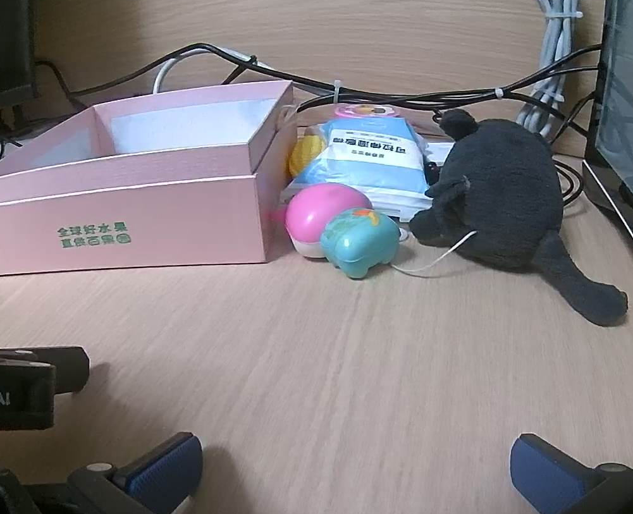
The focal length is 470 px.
| the point at (322,166) distance to camera | 0.29 m |
| the point at (358,208) distance to camera | 0.25 m |
| the point at (546,15) distance to camera | 0.35 m |
| the point at (320,315) distance to camera | 0.23 m |
| the point at (296,309) distance to camera | 0.23 m |
| the point at (290,223) distance to camera | 0.26 m |
| camera-to-point at (456,183) distance | 0.23 m |
